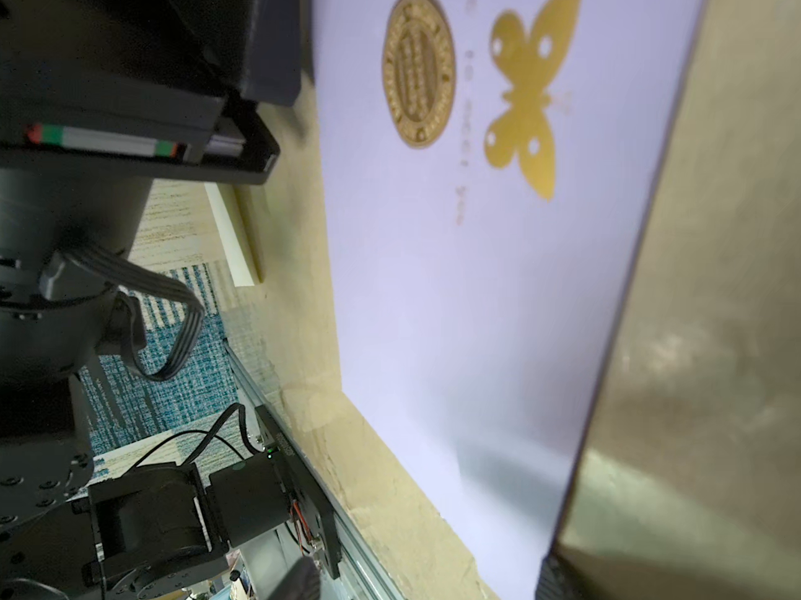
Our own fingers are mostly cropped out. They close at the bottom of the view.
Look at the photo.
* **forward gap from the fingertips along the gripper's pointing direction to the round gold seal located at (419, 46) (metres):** 0.04
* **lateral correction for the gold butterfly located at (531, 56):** right
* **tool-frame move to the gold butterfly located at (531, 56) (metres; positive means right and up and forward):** 0.01, 0.10, 0.01
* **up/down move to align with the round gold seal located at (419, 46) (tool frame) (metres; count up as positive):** 0.10
